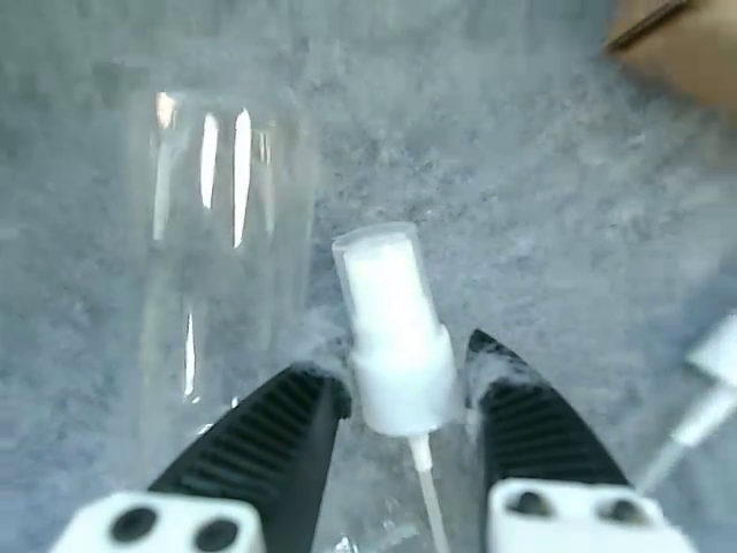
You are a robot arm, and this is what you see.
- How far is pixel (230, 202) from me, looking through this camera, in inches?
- It's 5.2 inches away.
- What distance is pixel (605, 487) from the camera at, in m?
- Around 0.077 meters.
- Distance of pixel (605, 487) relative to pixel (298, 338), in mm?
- Estimated: 83 millimeters.
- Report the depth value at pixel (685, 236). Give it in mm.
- 120 millimeters, roughly.
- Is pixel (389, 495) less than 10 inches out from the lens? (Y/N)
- Y
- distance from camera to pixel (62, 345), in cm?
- It's roughly 14.9 centimeters from the lens.
